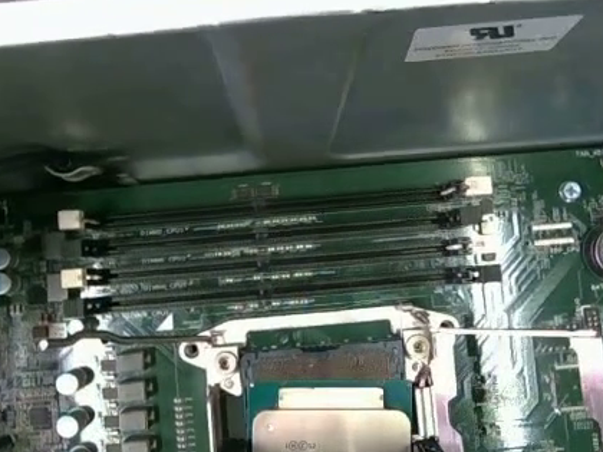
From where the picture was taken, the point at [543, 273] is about 21 cm away.
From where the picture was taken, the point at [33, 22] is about 7 cm away.
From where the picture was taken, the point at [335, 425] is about 15 cm away.
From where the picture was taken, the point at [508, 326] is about 21 cm away.
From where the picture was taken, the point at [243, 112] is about 15 cm away.
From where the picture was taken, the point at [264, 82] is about 12 cm away.
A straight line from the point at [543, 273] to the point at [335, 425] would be 11 cm long.
